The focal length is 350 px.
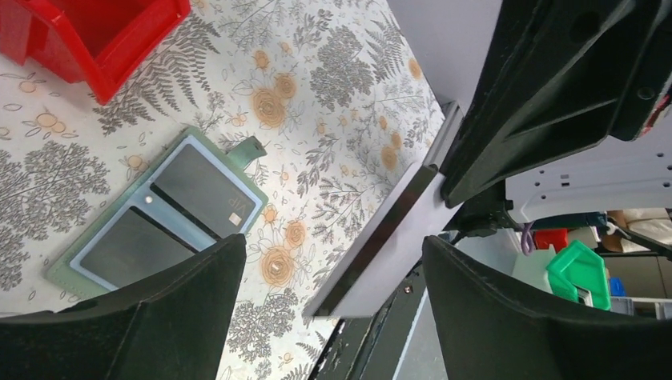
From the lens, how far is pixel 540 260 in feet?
2.616

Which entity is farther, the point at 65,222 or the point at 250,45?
the point at 250,45

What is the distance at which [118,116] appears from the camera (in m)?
0.273

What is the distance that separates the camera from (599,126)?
0.150 metres

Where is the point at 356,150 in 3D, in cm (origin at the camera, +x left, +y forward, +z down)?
(-2.8, 47.8, -5.4)

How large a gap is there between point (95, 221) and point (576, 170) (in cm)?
47.8

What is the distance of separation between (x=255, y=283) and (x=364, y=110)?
30.0cm

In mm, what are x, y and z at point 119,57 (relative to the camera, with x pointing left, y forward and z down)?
(151, 240, -93)

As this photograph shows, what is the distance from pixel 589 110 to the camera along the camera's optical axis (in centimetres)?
14.9

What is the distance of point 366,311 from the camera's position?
0.571 feet

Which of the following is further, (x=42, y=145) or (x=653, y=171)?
(x=653, y=171)

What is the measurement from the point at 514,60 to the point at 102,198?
0.278m

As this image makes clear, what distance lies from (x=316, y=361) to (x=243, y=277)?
0.130 m

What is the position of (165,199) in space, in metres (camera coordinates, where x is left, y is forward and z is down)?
(0.137, 0.277, 0.008)

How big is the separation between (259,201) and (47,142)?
168 mm

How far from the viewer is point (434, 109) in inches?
26.53

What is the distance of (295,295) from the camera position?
365 mm

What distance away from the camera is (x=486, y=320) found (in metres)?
0.082

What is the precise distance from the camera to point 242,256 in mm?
142

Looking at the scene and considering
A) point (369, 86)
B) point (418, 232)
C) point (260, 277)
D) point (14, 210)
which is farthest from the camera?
point (369, 86)

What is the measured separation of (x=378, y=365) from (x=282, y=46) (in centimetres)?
41.1

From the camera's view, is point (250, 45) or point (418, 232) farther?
point (250, 45)

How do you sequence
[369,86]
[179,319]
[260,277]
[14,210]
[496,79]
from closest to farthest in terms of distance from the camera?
[179,319], [496,79], [14,210], [260,277], [369,86]
